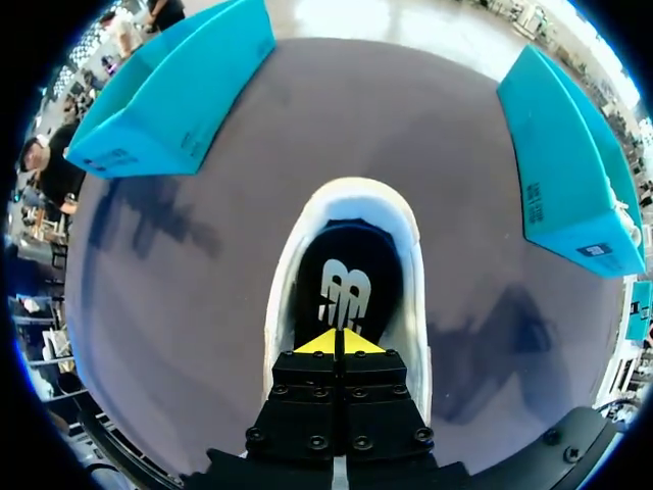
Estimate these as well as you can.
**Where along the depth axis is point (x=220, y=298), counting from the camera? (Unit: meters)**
It's 0.192 meters away.

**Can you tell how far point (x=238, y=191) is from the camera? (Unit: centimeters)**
That's 20.7 centimeters.

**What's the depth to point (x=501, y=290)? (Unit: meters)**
Looks like 0.188 meters.

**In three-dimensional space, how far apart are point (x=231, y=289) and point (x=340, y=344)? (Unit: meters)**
I get 0.144 meters.

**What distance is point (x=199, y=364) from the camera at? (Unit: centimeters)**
It's about 18.2 centimeters away.

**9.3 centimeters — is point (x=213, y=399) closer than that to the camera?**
nope

